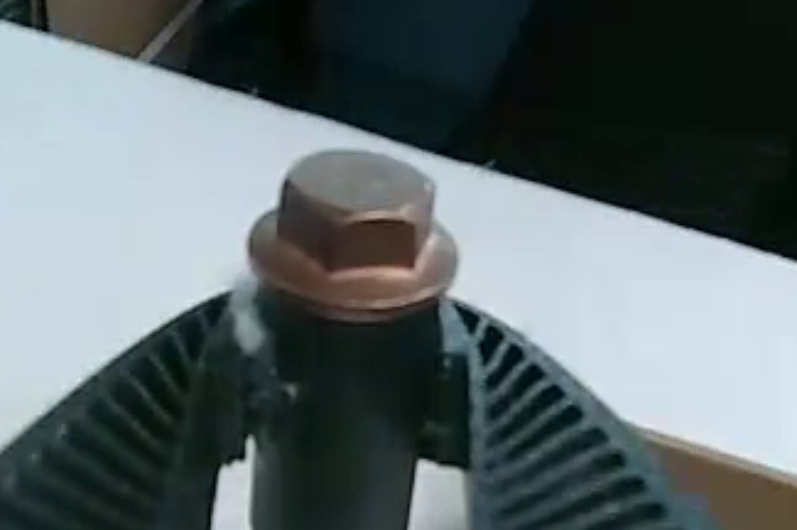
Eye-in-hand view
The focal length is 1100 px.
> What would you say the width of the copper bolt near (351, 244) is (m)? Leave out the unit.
0.020
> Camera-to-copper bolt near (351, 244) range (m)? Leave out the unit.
0.110
